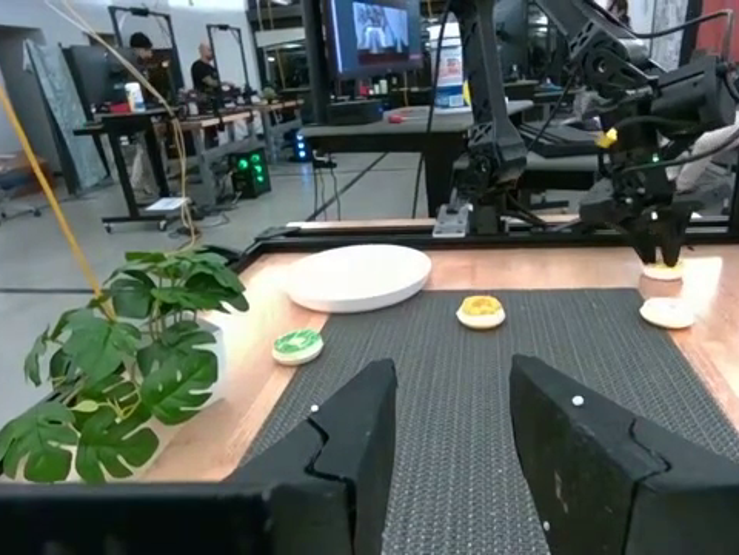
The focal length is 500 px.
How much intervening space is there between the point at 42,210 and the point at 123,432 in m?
6.054

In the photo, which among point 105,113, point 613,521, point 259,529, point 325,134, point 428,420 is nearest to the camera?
point 259,529

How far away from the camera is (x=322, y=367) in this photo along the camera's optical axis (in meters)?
0.481

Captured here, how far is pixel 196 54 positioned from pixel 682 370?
18.799 feet

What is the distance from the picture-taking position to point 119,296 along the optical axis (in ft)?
1.289

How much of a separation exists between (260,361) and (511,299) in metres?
0.290

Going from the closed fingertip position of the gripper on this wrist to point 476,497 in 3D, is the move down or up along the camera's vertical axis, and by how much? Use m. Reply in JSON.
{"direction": "down", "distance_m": 0.121}

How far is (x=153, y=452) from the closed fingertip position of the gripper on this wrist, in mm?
332

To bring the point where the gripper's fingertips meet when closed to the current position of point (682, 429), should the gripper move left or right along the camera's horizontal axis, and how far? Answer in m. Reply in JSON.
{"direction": "right", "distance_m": 0.212}

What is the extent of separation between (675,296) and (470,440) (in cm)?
34.0

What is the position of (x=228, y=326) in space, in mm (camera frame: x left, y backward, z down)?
(162, -587, 56)

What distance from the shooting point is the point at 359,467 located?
2.52 inches

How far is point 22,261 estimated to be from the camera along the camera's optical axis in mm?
3939

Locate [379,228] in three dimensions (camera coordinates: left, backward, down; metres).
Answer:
(-0.018, -0.861, -0.083)

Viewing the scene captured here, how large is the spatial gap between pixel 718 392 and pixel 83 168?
20.054ft

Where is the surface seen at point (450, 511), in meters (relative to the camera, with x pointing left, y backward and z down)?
(-0.051, -0.307, 0.146)

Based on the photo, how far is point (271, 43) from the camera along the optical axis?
5300 millimetres

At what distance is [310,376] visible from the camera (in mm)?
469

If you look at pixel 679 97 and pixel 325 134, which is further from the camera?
pixel 325 134

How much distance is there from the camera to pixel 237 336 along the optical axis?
560mm

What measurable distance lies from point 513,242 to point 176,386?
1.770 ft

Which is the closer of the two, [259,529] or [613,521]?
[259,529]

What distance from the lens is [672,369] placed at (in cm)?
41.6

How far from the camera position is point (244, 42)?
530.5cm

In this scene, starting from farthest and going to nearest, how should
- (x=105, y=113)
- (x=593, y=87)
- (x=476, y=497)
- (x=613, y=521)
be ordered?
(x=105, y=113)
(x=593, y=87)
(x=476, y=497)
(x=613, y=521)

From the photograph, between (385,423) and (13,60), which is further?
(13,60)

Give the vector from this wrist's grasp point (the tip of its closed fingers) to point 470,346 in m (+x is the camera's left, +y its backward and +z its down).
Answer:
(-0.083, -0.380, 0.048)
